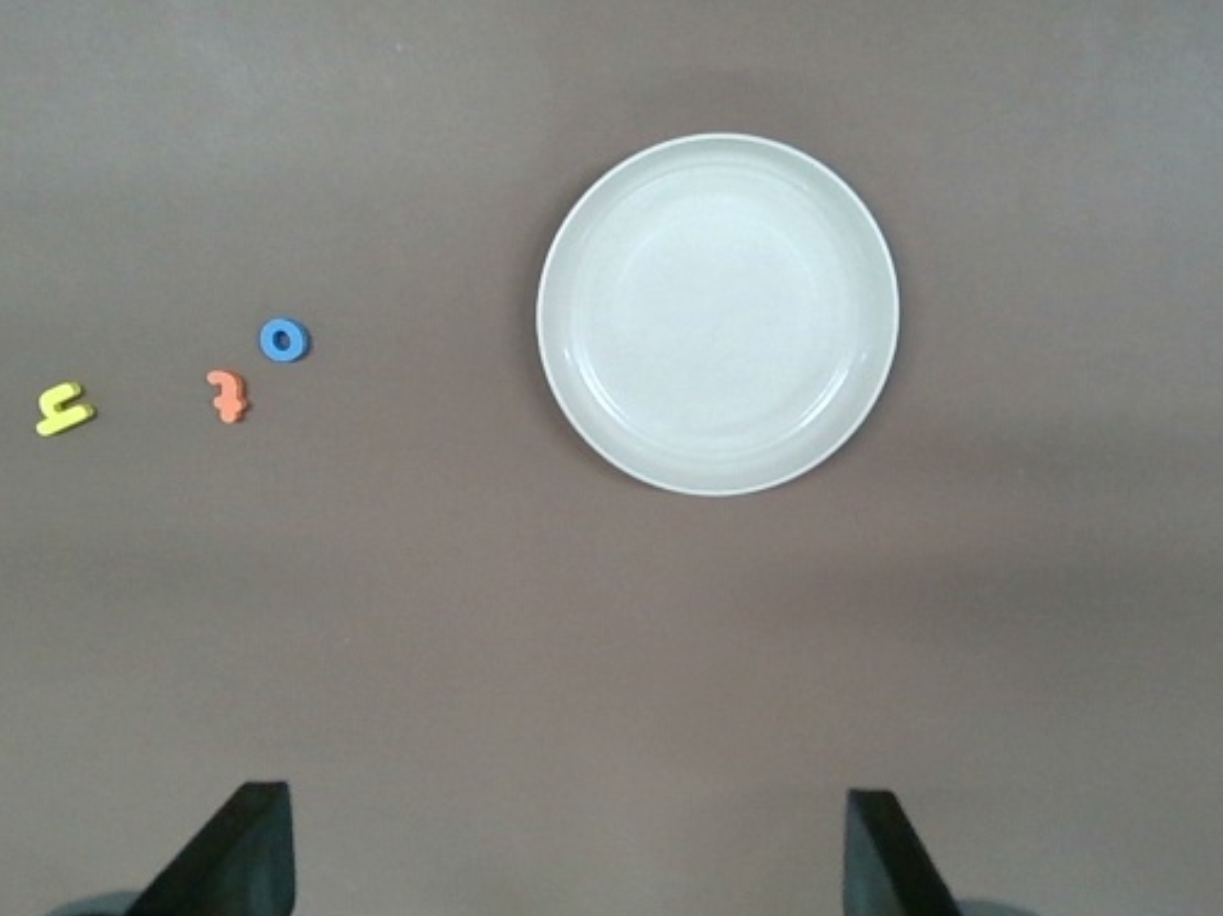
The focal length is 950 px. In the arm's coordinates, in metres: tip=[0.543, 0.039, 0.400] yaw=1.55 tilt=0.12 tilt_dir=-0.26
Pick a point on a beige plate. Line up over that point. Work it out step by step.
Beige plate: pixel (715, 313)
Going straight down, the gripper lands at: (633, 410)
Gap right in the image: about 0.048 m
Gap up in the image: about 0.056 m
Image right, in the arm's axes = (cos(yaw), sin(yaw)) = (cos(1.55), sin(1.55)) = (0.021, 1.000)
Image up, in the arm's axes = (-sin(yaw), cos(yaw)) = (-1.000, 0.021)
Move = gap right * image right + gap up * image up = 0.048 * (0.021, 1.000) + 0.056 * (-1.000, 0.021) = (-0.055, 0.049) m
Goal = tip + move = (0.543, 0.039) + (-0.055, 0.049) = (0.488, 0.088) m
Length of the move = sqrt((-0.055)^2 + 0.049^2) = 0.074 m
Lined up to begin with (within 0.02 m)? 0.074 >= 0.02, so no
